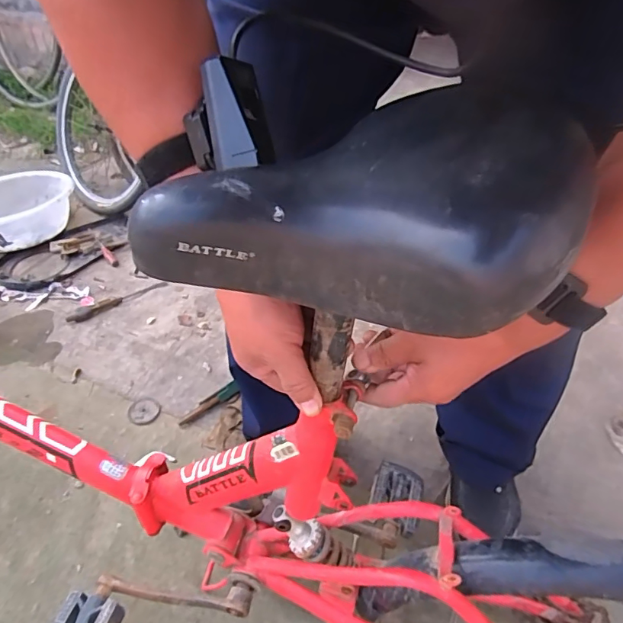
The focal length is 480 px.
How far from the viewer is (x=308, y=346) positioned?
351mm

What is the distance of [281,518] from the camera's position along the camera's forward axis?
1.622 feet

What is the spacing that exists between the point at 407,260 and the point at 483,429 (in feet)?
1.681

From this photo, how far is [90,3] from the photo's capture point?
27.0cm

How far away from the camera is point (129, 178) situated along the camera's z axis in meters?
1.363

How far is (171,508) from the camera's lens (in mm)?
521

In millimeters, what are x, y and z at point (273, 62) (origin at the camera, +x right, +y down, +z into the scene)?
(-32, -203, 404)

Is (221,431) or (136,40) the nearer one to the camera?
(136,40)

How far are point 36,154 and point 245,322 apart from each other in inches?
67.02

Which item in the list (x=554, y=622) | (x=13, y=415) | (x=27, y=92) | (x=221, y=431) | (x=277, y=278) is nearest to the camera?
(x=277, y=278)

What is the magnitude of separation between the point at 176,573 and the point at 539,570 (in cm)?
46.3

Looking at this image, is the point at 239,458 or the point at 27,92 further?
the point at 27,92

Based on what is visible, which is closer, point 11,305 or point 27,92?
point 11,305

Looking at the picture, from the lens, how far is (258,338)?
13.00 inches

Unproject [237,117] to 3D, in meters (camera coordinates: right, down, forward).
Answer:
(-0.044, -0.113, 0.288)

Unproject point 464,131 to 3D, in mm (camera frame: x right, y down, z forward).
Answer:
(74, -88, 245)

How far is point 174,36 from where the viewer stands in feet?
0.968

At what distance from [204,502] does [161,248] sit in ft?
1.159

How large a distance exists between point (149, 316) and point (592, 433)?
893 mm

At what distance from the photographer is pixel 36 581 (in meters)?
0.618

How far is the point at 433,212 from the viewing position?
0.223 metres

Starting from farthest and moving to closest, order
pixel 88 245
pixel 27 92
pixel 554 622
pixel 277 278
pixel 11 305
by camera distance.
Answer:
pixel 27 92
pixel 88 245
pixel 11 305
pixel 554 622
pixel 277 278

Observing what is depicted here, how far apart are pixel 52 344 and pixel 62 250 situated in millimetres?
375
